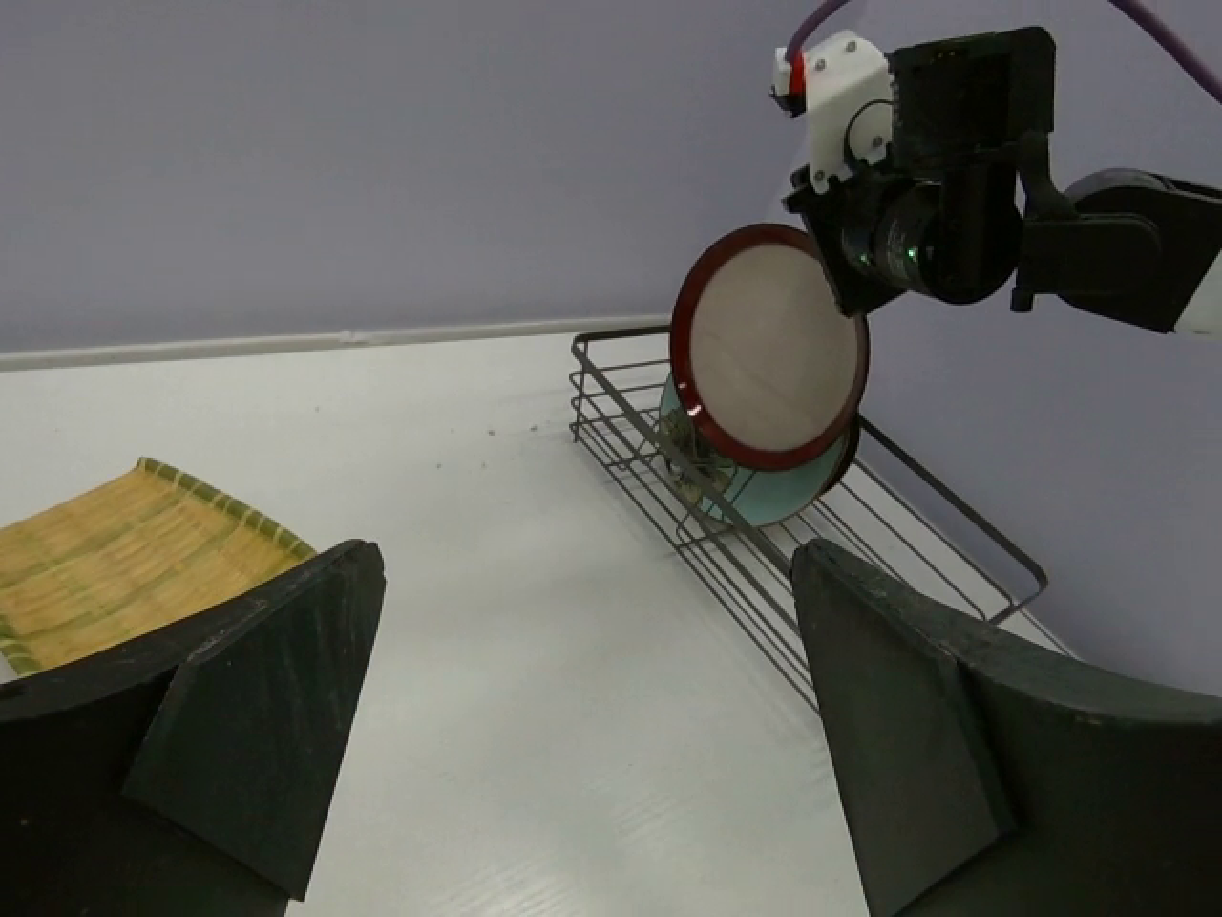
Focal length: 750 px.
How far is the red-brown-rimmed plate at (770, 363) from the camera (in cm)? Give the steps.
Real size ≈ 19.6 cm
Edge pixels: (701, 256), (829, 446)
Apparent size = √((829 − 701)² + (446 − 256)²) = 229 px
Distance = focal length × real size ÷ apparent size = 750 × 19.6 ÷ 229 = 64.2 cm
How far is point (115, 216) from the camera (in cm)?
58.5
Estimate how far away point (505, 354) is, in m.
0.826
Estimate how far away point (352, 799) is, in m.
0.424
